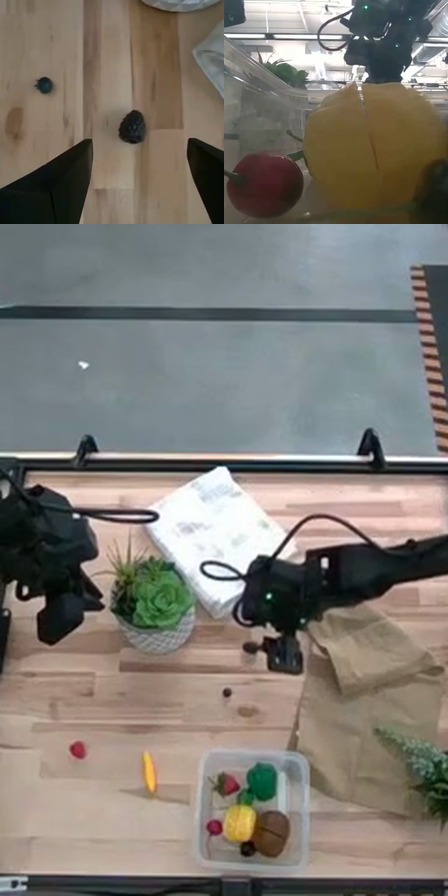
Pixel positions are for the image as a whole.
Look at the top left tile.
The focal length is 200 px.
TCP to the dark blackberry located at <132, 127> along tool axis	5.0 cm.
